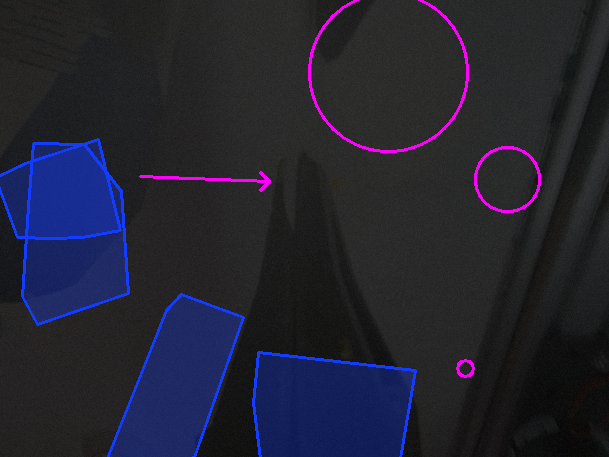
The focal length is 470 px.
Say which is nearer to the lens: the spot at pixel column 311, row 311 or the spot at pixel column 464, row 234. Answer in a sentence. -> It looks like the spot at pixel column 311, row 311 is nearer.
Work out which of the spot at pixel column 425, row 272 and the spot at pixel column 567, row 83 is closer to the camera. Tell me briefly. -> the spot at pixel column 567, row 83
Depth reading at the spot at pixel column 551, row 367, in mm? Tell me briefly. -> Close to 373 mm.
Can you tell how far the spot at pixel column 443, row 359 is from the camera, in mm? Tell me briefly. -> Depth: 396 mm.
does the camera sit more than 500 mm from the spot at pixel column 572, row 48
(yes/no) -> No.
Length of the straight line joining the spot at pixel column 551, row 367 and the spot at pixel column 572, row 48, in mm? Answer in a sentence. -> I get 203 mm.
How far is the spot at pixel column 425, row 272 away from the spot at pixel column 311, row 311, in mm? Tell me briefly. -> Somewhere around 261 mm.
